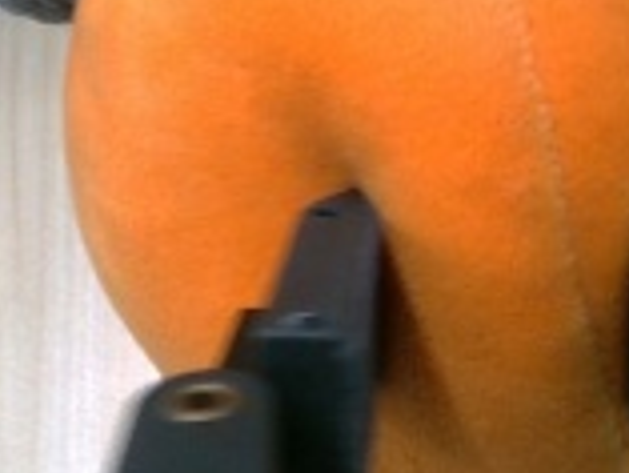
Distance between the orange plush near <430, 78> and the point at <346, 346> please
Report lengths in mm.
29mm
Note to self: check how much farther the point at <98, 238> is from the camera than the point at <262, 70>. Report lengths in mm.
30mm
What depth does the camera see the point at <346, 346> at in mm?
73mm
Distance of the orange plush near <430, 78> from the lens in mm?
85mm
